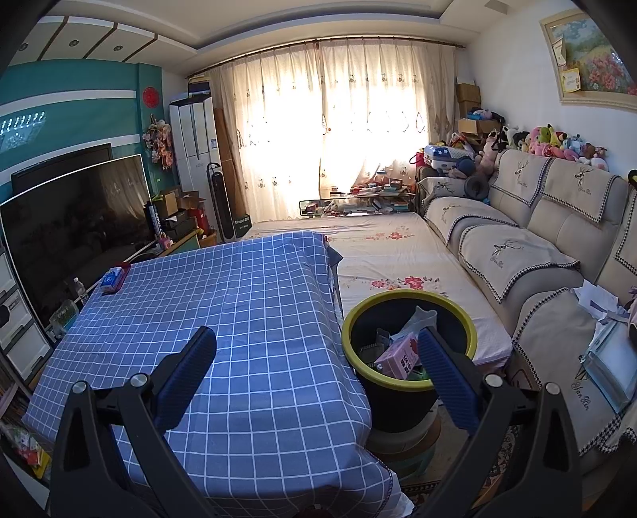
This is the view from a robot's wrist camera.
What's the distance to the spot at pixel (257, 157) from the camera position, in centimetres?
271.9 cm.
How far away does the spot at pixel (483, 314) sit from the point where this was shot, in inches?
37.3 in.
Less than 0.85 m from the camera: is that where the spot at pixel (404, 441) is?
Yes.
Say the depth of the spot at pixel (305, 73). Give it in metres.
2.203 m.
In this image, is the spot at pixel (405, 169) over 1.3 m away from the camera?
Yes.
